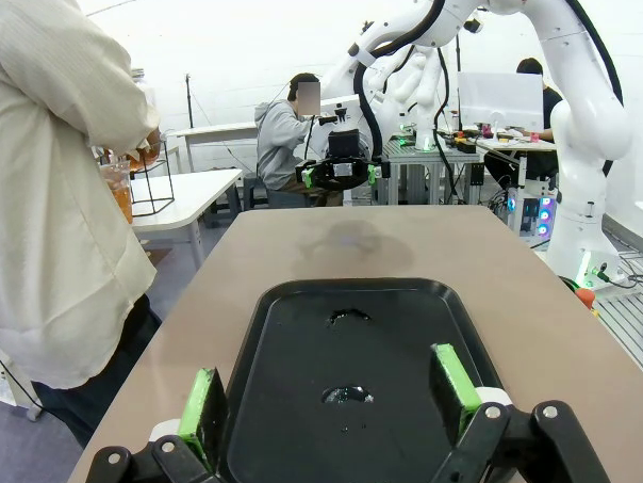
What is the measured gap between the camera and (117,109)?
41.4 centimetres

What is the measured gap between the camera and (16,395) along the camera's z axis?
116.5 cm

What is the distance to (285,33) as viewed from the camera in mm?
3470

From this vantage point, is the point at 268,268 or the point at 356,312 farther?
the point at 268,268

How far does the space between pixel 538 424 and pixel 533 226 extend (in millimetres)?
2998

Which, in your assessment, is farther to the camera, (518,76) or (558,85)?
(518,76)

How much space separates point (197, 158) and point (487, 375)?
393.5 centimetres

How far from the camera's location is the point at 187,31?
11.308 feet

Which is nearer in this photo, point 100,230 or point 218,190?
point 100,230

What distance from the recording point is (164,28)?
3417mm

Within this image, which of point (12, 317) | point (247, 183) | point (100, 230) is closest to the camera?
point (12, 317)

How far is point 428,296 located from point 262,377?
0.831ft

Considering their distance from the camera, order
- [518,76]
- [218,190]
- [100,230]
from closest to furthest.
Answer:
[100,230] < [218,190] < [518,76]

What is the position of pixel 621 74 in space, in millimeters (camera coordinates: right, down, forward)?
(2624, -1524, 2406)

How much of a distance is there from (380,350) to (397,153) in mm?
2108

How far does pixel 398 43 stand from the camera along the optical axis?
65.3cm

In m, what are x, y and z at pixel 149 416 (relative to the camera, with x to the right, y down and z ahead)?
(-0.171, 0.170, 0.326)

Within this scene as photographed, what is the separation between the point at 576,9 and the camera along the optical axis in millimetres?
484

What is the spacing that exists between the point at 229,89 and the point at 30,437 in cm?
356.9

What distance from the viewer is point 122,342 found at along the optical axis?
0.50m

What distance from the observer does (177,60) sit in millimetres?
3584

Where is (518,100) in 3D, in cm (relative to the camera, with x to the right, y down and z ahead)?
(124.9, -91.0, 211.4)

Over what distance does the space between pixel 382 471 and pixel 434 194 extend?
7.514ft
